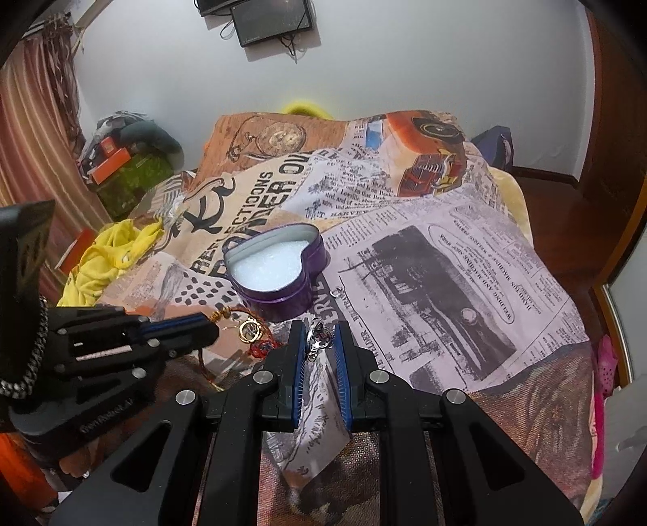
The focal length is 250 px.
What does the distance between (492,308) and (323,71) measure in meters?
1.387

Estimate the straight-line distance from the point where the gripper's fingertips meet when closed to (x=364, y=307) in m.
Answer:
0.079

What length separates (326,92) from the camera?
3.682ft

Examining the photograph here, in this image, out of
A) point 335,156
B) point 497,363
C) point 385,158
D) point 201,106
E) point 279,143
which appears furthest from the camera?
point 201,106

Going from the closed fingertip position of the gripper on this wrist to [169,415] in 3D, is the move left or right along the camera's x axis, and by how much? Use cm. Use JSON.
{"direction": "left", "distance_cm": 4.3}

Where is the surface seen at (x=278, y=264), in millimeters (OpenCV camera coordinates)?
(-35, -3, 234)

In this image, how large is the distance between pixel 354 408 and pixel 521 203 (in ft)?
1.611

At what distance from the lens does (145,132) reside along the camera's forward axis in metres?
1.144

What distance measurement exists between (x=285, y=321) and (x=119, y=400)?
15.1 cm

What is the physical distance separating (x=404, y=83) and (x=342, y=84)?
0.338m

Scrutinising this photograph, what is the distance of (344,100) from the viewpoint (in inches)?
45.22

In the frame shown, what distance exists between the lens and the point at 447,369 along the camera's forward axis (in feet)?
0.458

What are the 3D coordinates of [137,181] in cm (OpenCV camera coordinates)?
(-113.8, -54.9, 123.0)

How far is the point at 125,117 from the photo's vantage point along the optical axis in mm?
1074

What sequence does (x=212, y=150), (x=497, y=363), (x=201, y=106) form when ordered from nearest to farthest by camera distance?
(x=497, y=363)
(x=212, y=150)
(x=201, y=106)

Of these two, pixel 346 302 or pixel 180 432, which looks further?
pixel 346 302

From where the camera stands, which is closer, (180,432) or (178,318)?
(180,432)

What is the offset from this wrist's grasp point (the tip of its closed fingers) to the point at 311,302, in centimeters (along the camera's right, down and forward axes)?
(-0.4, -0.7, 8.6)

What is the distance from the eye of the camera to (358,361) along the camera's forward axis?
0.087 m

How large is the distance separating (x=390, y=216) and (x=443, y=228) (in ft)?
0.211

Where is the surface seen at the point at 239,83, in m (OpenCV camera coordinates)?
(-0.443, -1.060, 1.109)

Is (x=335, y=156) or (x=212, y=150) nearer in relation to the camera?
(x=335, y=156)

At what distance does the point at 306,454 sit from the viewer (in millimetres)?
121

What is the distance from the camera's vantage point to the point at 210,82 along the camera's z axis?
109.4 cm

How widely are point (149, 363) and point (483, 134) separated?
159.1 centimetres

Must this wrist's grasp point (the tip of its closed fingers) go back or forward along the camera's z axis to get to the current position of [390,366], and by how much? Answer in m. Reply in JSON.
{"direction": "forward", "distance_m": 0.025}

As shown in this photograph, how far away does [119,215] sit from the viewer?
1.337m
